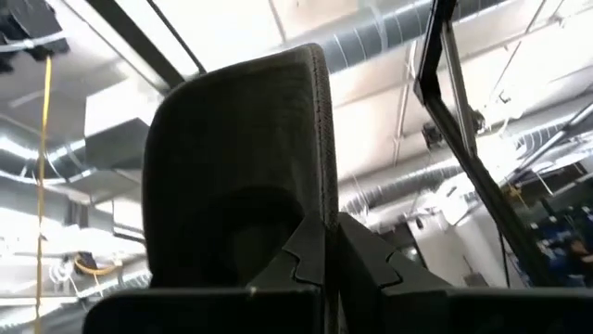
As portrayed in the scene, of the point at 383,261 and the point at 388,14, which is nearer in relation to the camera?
the point at 383,261

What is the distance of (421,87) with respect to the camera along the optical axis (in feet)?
2.575

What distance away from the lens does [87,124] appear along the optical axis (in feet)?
5.927

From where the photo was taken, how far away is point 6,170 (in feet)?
6.329

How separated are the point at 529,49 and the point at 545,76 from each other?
0.697m

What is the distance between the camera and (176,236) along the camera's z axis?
0.535 feet

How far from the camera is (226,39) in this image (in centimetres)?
200.4

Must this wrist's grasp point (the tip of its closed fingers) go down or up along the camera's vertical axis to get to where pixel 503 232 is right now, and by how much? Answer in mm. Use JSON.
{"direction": "down", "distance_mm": 114}

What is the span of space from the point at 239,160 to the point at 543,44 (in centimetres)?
423.7

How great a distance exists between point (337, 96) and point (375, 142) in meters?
1.158

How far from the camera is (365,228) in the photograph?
0.293ft

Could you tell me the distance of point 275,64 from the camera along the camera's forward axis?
0.153 meters

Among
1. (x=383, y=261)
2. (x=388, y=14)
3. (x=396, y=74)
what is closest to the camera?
(x=383, y=261)

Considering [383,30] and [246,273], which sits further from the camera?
[383,30]

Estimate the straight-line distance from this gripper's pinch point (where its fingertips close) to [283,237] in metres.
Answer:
0.041

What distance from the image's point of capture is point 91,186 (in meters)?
2.926

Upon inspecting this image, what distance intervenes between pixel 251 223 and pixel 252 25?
2085 millimetres

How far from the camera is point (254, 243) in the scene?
0.150m

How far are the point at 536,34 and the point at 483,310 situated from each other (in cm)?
409.9

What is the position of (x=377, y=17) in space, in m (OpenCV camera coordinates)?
(0.473, -0.917, 1.790)

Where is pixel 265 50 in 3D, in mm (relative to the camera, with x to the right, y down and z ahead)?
(-240, -857, 2149)

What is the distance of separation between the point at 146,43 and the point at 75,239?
2.964 metres

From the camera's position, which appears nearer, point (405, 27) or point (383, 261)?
point (383, 261)

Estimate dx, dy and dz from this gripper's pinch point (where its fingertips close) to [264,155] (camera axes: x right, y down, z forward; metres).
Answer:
(-0.027, -0.026, 0.041)

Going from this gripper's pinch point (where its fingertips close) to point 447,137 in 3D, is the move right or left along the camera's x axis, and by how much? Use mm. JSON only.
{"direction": "right", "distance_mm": 361}

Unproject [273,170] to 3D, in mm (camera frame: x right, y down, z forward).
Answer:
(-12, 0, 148)

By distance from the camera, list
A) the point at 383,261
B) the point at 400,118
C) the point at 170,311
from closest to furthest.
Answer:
the point at 170,311, the point at 383,261, the point at 400,118
